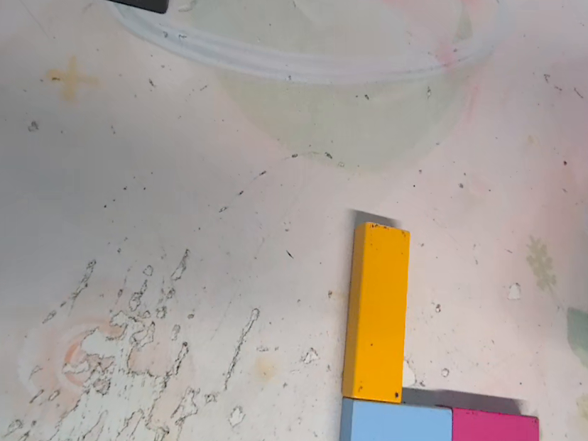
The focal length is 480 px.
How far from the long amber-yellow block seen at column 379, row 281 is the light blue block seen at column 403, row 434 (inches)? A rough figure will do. approx. 3 in
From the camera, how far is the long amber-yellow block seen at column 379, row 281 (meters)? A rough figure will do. approx. 0.26 m
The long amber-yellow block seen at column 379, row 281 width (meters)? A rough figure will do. approx. 0.03 m
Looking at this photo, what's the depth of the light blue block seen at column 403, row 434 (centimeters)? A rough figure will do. approx. 25 cm
